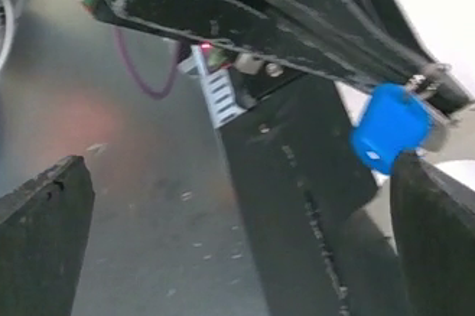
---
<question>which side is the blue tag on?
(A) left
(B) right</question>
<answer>B</answer>
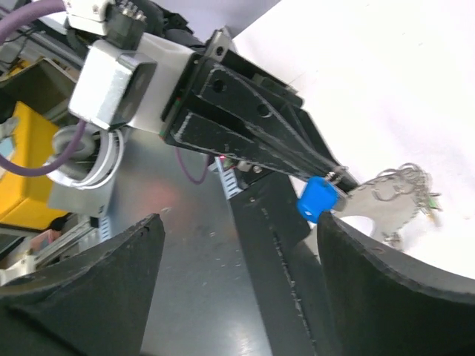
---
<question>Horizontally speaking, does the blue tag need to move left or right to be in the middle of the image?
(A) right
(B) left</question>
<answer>B</answer>
